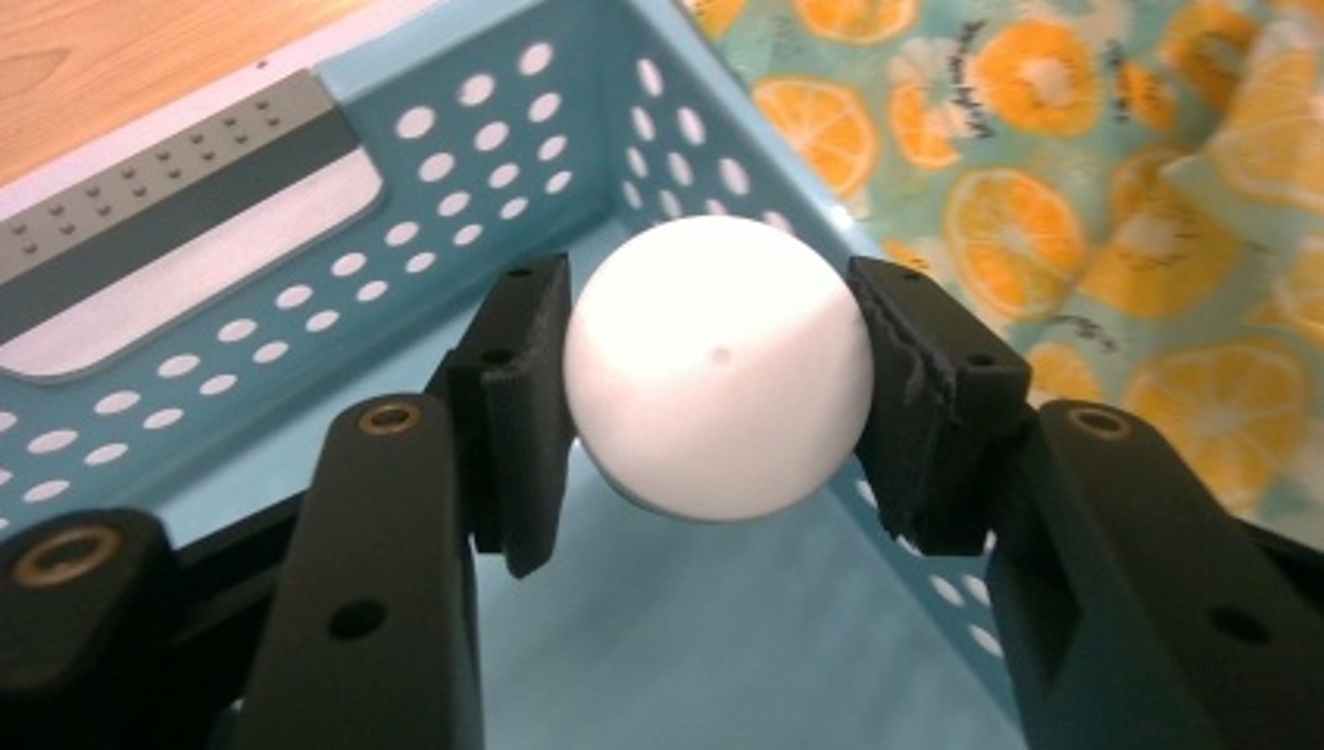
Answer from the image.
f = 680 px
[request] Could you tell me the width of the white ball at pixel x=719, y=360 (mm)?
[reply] I'd estimate 38 millimetres.
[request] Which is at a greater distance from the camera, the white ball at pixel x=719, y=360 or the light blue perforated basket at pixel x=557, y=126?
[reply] The light blue perforated basket, it's more distant.
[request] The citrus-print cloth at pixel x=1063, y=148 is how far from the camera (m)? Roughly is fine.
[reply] It's roughly 0.23 metres from the lens.
